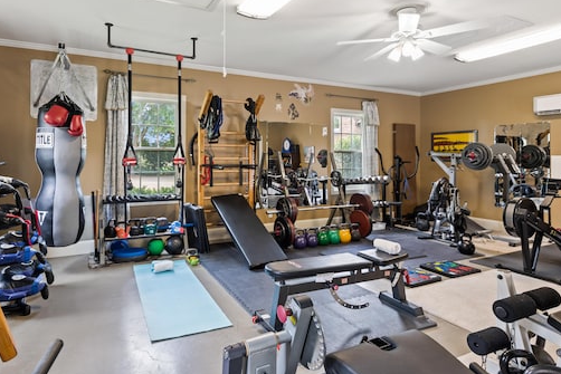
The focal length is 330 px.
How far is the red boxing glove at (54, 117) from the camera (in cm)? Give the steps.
Endpoints: (43, 115), (68, 115)
Actual size ≈ 27.1 cm
Size in pixels = 68 - 43 = 25 px
Depth = focal length * actual size / size in pixels = 330 * 27.1 / 25 = 357.7 cm
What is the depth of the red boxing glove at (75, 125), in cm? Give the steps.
Endpoints: (75, 114), (75, 136)
Actual size ≈ 24.8 cm
Size in pixels = 136 - 114 = 22 px
Depth = focal length * actual size / size in pixels = 330 * 24.8 / 22 = 372.0 cm
